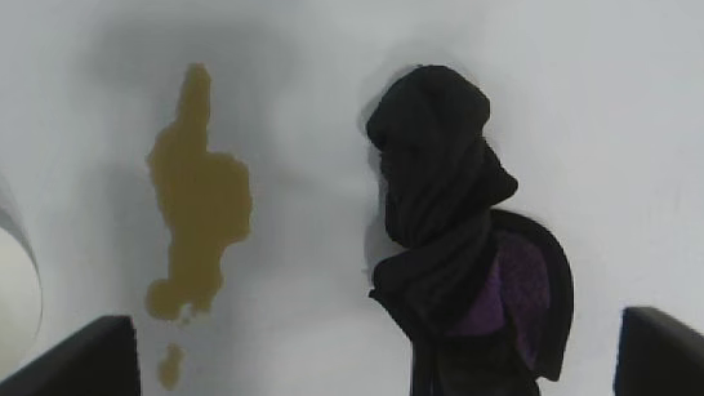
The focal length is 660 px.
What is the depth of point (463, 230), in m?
0.233
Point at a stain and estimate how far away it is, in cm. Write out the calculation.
Pixel: (170, 365)
Endpoints: (166, 388), (174, 345)
Size in pixels = √((174 − 166)² + (388 − 345)²) = 44 px
Real size ≈ 1.8 cm
Distance = focal length × real size ÷ size in pixels = 660 × 1.8 ÷ 44 = 27.0 cm
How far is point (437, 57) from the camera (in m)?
0.274
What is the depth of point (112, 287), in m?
0.296
